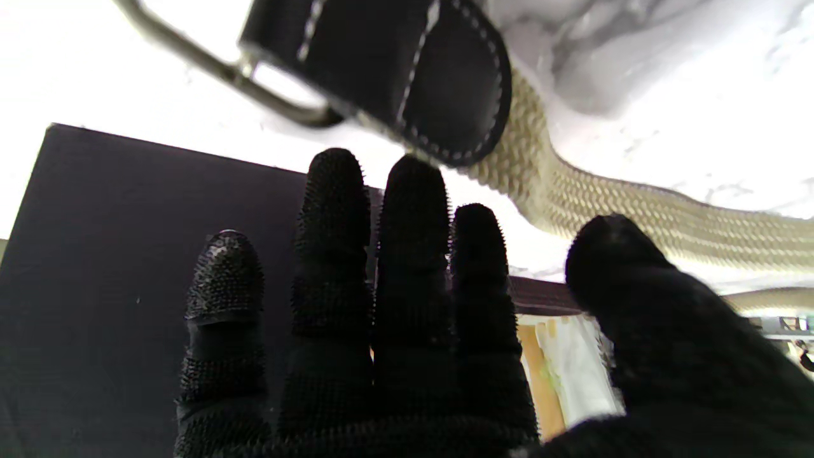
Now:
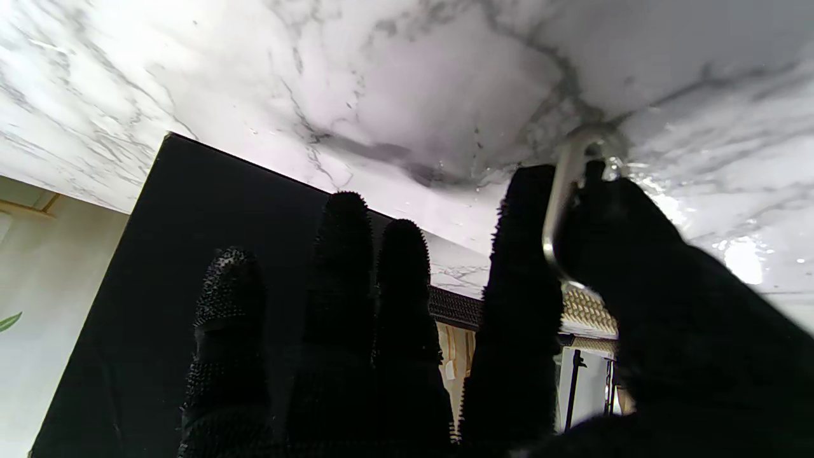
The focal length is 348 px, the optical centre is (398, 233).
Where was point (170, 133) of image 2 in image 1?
[52, 124]
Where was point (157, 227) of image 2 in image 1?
[44, 231]
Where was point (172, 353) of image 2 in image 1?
[80, 376]
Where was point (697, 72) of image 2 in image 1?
out of view
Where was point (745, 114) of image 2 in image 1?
out of view
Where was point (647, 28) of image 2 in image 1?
out of view
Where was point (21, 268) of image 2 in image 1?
hidden
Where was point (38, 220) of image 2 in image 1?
hidden
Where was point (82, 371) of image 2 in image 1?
out of view
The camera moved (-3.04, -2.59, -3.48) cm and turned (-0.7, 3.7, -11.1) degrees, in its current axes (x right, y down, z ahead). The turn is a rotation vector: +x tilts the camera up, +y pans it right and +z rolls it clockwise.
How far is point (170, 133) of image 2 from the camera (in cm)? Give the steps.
Same point in image 1: (52, 124)
Lens distortion: small
Corrected for the turn = (52, 124) rotated by (0.7, -3.7, 11.1) degrees = (33, 40)
Disparity in x = 33 - 170 = -137 px
Pixels from centre = 33 - 398 = -365 px
Depth = (focal length * move right - pixels from centre * move ahead) / disparity = (348 * (-3.04) - (-365) * (-3.48)) / (-137) = (-1057.92 - 1270.2) / (-137) = -2328.12 / (-137) = 17.0 cm
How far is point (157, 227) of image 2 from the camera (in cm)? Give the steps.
Same point in image 1: (44, 231)
Lens distortion: small
Corrected for the turn = (44, 231) rotated by (0.7, -3.7, 11.1) degrees = (3, 151)
Disparity in x = 3 - 157 = -154 px
Pixels from centre = 3 - 398 = -395 px
Depth = (focal length * move right - pixels from centre * move ahead) / disparity = (348 * (-3.04) - (-395) * (-3.48)) / (-154) = (-1057.92 - 1374.6) / (-154) = -2432.52 / (-154) = 15.8 cm
